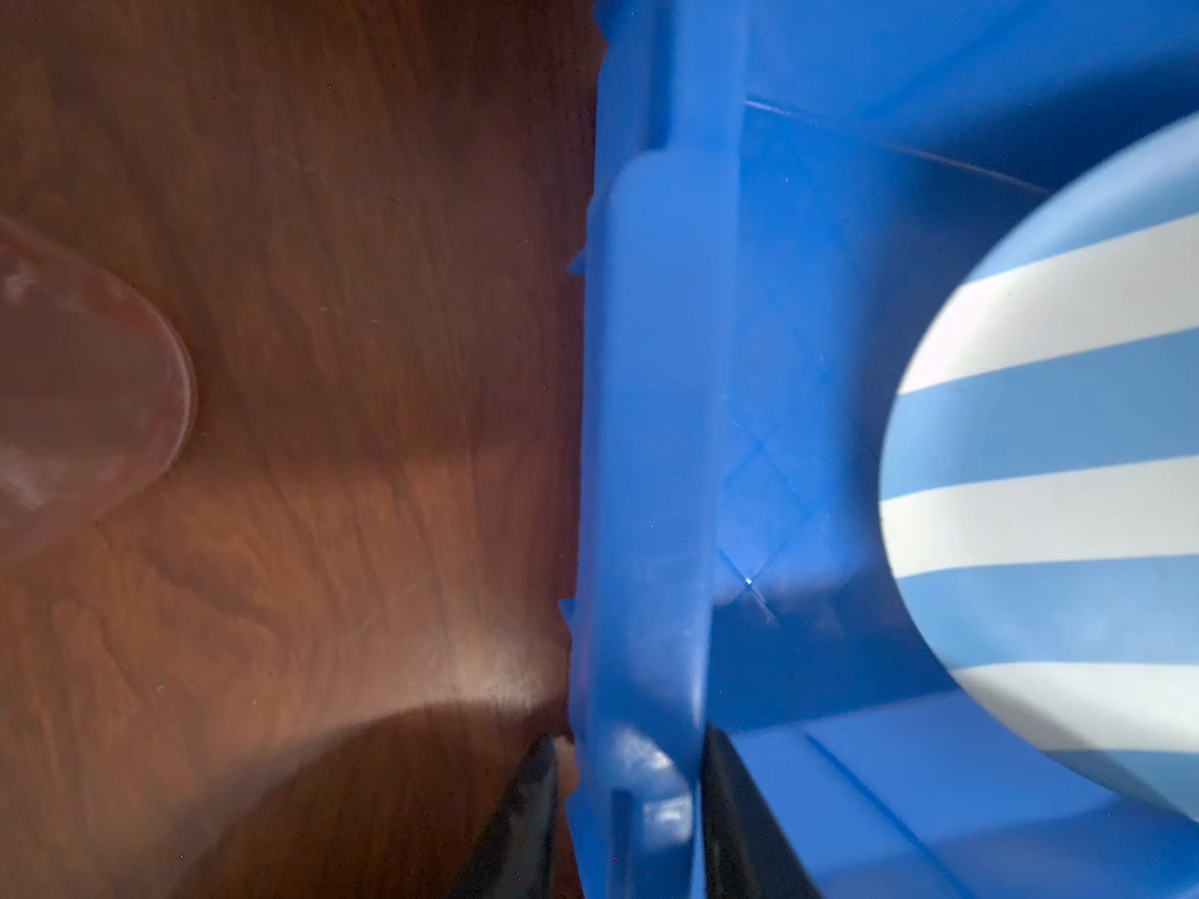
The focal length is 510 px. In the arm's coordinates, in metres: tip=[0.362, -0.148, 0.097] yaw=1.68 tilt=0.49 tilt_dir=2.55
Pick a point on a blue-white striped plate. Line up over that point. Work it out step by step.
Blue-white striped plate: at (1121, 485)
Where the gripper would land: (628, 760)
Gap right in the image: about 0.159 m
Gap up in the image: about 0.040 m
Image right, in the arm's axes = (cos(yaw), sin(yaw)) = (cos(1.68), sin(1.68)) = (-0.109, 0.994)
Image up, in the arm's axes = (-sin(yaw), cos(yaw)) = (-0.994, -0.109)
Move = gap right * image right + gap up * image up = 0.159 * (-0.109, 0.994) + 0.040 * (-0.994, -0.109) = (-0.057, 0.154) m
Target = tip + move = (0.362, -0.148) + (-0.057, 0.154) = (0.305, 0.006) m
Length of the move = sqrt((-0.057)^2 + 0.154^2) = 0.164 m
Lined up before the move (within 0.02 m)? 0.164 >= 0.02, so no
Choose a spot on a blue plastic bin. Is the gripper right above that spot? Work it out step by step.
Blue plastic bin: at (832, 144)
Where the gripper would land: (628, 760)
Gap right in the image: about 0.103 m
Gap up in the image: about 0.150 m
Image right, in the arm's axes = (cos(yaw), sin(yaw)) = (cos(1.68), sin(1.68)) = (-0.109, 0.994)
Image up, in the arm's axes = (-sin(yaw), cos(yaw)) = (-0.994, -0.109)
Move = gap right * image right + gap up * image up = 0.103 * (-0.109, 0.994) + 0.150 * (-0.994, -0.109) = (-0.160, 0.086) m
Target = tip + move = (0.362, -0.148) + (-0.160, 0.086) = (0.202, -0.062) m
Length of the move = sqrt((-0.160)^2 + 0.086^2) = 0.182 m
Lined up (within 0.02 m)? 0.182 >= 0.02, so no
